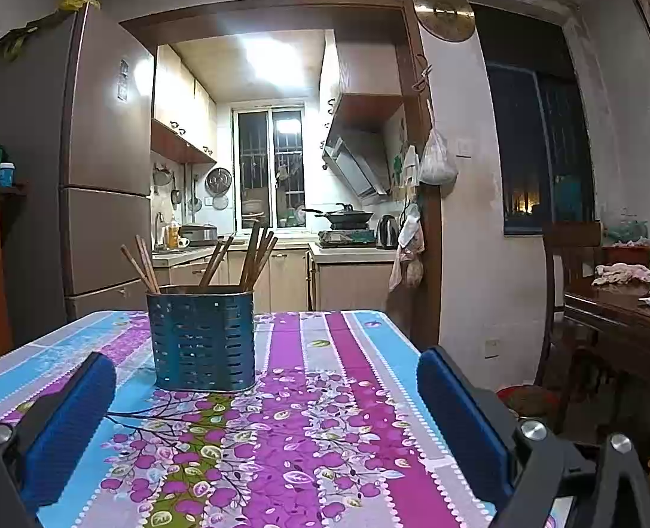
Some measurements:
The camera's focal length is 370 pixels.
range to the spot at pixel x=71, y=518 (inches): 7.6
the spot at pixel x=494, y=180 observed depth (inches): 66.2
the spot at pixel x=75, y=211 camera depth (inches): 37.8
sensor-to-spot at pixel x=287, y=280 distance (inches): 134.7
more remote of the spot at pixel x=549, y=311 and the spot at pixel x=117, y=364: spot at pixel x=549, y=311
the spot at pixel x=92, y=63 camera depth (inches): 37.6
3D distance between the spot at pixel x=71, y=518 and the spot at pixel x=117, y=364 (inches): 15.1
